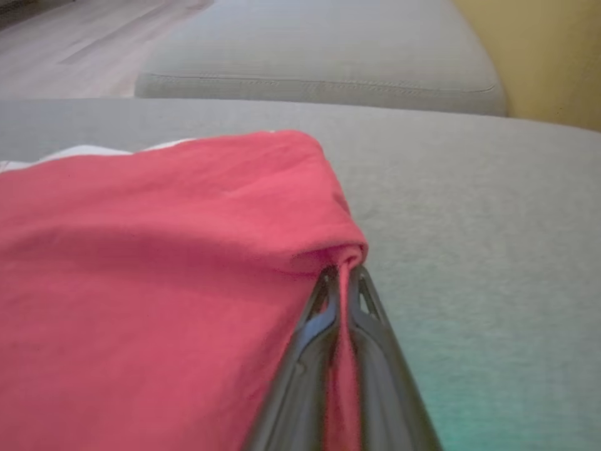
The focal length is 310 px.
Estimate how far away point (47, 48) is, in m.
1.573
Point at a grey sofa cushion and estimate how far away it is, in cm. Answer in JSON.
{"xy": [388, 54], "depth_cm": 43.9}
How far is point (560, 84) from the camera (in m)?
0.384
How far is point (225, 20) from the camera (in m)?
0.530
